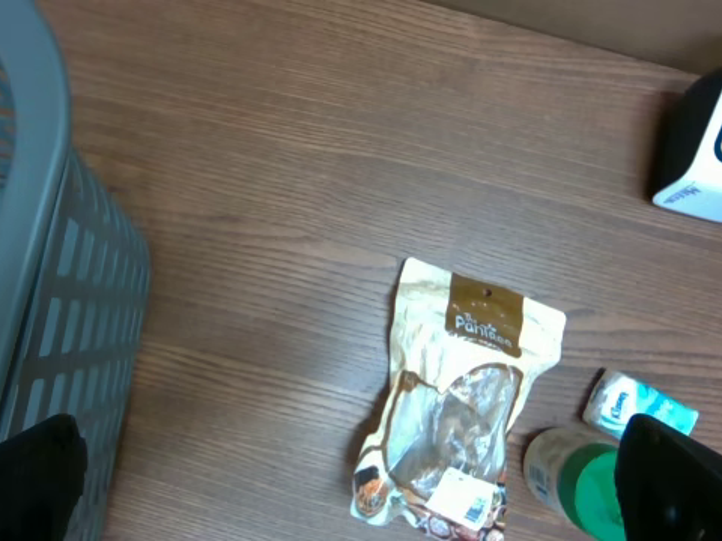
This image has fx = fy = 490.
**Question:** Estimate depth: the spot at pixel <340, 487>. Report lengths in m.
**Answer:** 0.416 m

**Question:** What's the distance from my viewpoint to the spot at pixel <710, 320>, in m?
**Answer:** 0.474 m

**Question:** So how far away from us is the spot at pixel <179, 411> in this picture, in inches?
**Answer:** 16.0 in

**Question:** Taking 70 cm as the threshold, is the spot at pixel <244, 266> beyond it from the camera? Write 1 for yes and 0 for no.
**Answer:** 0

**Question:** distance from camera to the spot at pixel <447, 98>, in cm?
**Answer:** 47.3 cm

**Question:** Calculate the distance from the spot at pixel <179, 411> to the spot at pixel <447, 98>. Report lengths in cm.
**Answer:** 37.7 cm

